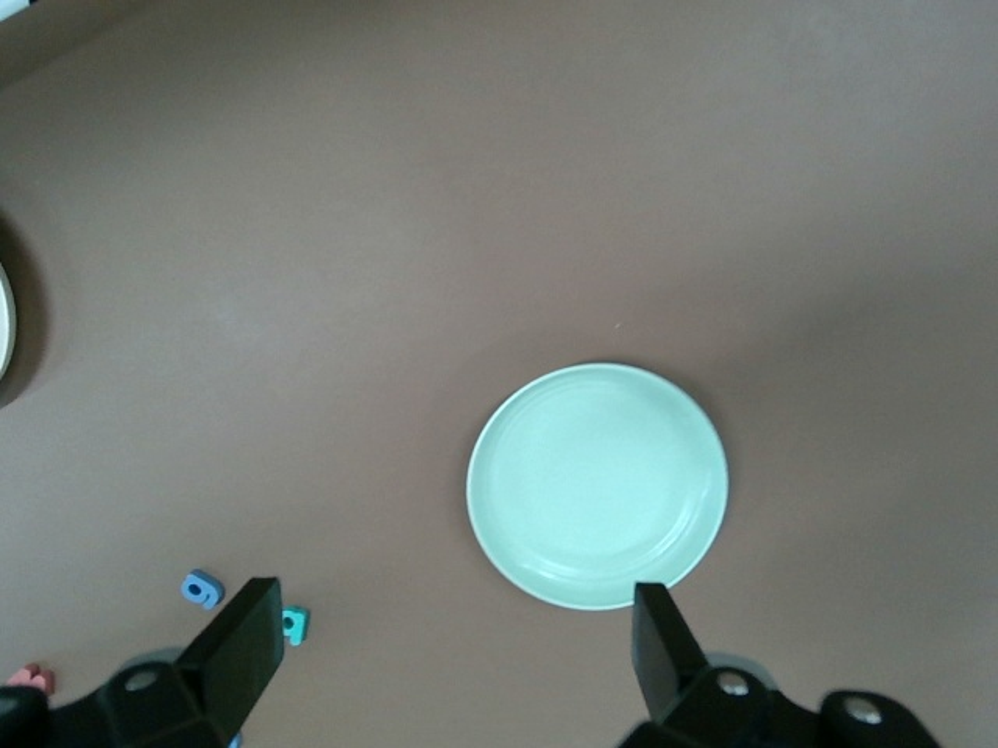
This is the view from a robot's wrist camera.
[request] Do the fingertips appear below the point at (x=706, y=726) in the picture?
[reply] No.
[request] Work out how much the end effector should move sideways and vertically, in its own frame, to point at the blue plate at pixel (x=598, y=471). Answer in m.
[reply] 0.09 m right; 0.05 m down.
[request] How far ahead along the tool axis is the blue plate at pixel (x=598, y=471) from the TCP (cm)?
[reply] Around 31 cm.
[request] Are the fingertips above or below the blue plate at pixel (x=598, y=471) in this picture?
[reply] Below.
